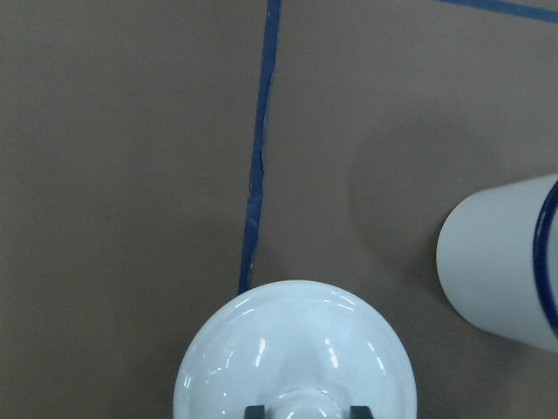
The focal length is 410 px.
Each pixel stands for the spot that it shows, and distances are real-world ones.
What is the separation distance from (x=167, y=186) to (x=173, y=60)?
0.082 meters

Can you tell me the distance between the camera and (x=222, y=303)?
0.251 metres

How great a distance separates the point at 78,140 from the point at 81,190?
0.031 m

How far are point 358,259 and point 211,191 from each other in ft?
0.344

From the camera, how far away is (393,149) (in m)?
0.275

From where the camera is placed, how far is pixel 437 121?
0.924ft

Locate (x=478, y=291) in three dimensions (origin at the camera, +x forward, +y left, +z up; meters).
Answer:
(0.228, -0.112, -0.045)

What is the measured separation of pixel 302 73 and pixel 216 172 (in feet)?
0.291

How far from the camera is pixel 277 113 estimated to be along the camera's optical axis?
0.876 ft

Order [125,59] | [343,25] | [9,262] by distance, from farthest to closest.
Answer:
[343,25] > [125,59] > [9,262]

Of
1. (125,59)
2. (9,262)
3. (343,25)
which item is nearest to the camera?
(9,262)

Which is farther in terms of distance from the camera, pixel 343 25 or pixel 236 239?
pixel 343 25

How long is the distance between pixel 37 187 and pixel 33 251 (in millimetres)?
39

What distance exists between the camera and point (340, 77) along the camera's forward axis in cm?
27.5

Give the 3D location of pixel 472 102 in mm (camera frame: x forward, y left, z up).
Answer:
(287, -136, 77)

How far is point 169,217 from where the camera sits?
0.252m

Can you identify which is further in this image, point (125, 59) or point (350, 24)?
point (350, 24)

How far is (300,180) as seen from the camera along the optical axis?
265mm

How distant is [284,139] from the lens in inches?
10.48

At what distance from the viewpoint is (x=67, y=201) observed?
0.245 metres

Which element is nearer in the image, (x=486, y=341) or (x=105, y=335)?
(x=105, y=335)

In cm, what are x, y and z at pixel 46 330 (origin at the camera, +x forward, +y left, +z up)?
(23.7, 13.6, -6.9)

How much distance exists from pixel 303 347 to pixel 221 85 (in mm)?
173
